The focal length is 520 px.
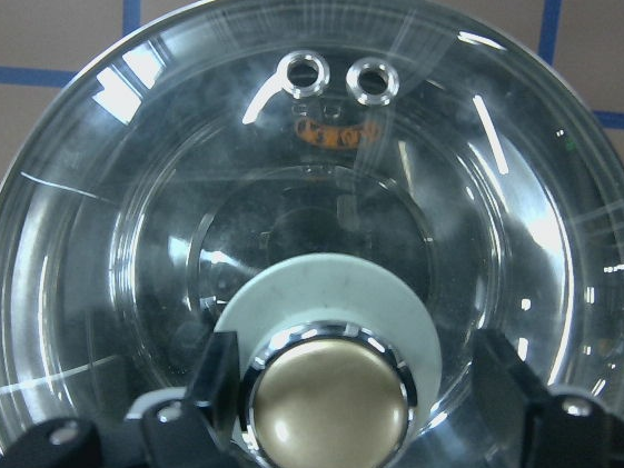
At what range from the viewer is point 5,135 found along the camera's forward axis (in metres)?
0.300

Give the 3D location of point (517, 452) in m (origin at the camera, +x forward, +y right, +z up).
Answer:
(0.113, 0.045, -0.048)

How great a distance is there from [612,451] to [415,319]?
5.9 cm

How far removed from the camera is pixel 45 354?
18.5 centimetres

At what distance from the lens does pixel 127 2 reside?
0.289 meters

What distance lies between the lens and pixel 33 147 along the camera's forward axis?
17.0 centimetres

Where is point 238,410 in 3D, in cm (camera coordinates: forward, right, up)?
(13.2, -1.8, -4.5)

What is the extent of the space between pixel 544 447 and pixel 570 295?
4.41 inches

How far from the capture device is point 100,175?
0.173 meters

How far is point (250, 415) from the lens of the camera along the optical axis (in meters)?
0.127

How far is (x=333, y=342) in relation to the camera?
125 mm

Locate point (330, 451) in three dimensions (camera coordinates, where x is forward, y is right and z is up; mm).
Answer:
(126, 5, -53)

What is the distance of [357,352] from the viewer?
124mm

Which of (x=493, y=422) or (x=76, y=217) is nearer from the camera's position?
(x=493, y=422)

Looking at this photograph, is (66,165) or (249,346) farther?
(66,165)

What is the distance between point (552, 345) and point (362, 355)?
10.3cm

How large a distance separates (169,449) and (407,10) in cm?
14.6

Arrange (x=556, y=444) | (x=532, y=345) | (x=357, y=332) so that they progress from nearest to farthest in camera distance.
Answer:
(x=556, y=444) → (x=357, y=332) → (x=532, y=345)

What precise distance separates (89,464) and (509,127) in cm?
15.3

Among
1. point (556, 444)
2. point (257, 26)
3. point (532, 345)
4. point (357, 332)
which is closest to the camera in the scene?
point (556, 444)

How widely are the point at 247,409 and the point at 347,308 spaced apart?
36 mm

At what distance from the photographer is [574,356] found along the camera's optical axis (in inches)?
7.40

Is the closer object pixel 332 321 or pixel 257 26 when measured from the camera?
pixel 332 321
